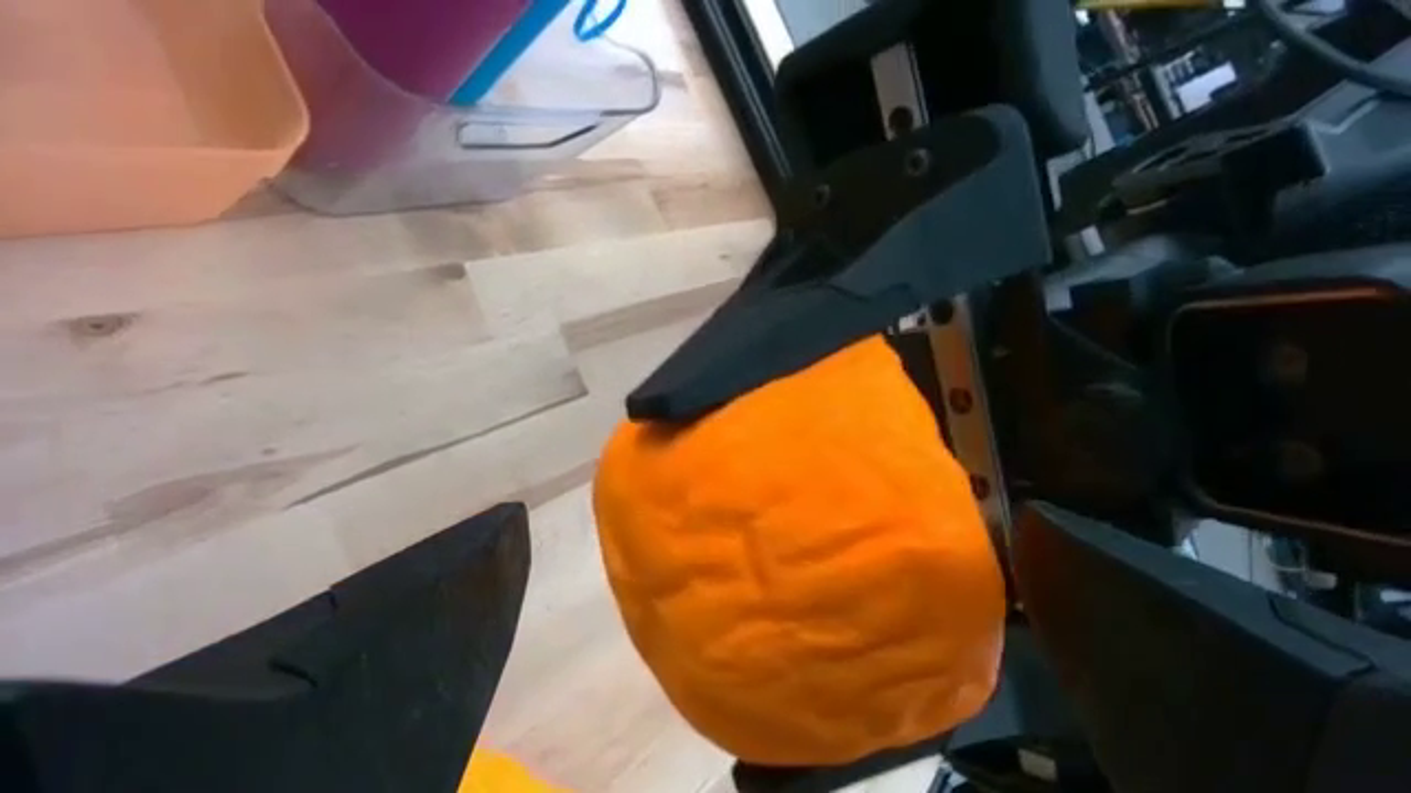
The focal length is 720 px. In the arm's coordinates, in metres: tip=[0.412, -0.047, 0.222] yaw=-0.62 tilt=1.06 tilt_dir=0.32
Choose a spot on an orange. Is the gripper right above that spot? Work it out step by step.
Orange: at (796, 549)
Spot straight below the gripper: (777, 527)
Gap right in the image ≈ -0.007 m, after correcting for the viewing angle (in raw pixels, the point is right of the landing spot)
Gap up in the image ≈ -0.006 m
Image right, in the arm's axes = (cos(yaw), sin(yaw)) = (cos(-0.62), sin(-0.62)) = (0.814, -0.581)
Image up, in the arm's axes = (-sin(yaw), cos(yaw)) = (0.581, 0.814)
Move = gap right · image right + gap up · image up = -0.007 · (0.814, -0.581) + (-0.006) · (0.581, 0.814) = (-0.009, -0.001) m
Goal = tip + move = (0.412, -0.047) + (-0.009, -0.001) = (0.403, -0.048) m
Length of the move = √((-0.009)² + (-0.001)²) = 0.009 m
Lined up (within 0.02 m)? 0.009 < 0.02, so yes
